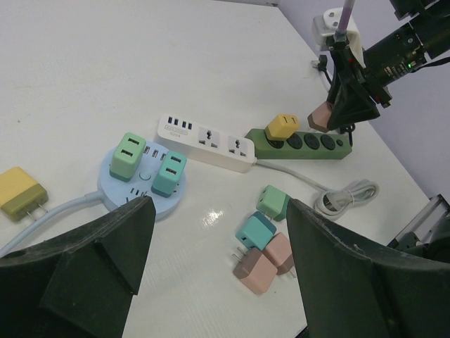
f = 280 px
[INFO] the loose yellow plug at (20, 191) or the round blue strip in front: The loose yellow plug
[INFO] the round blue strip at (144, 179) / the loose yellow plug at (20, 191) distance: 12.7 centimetres
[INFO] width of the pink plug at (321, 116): 3.2 centimetres
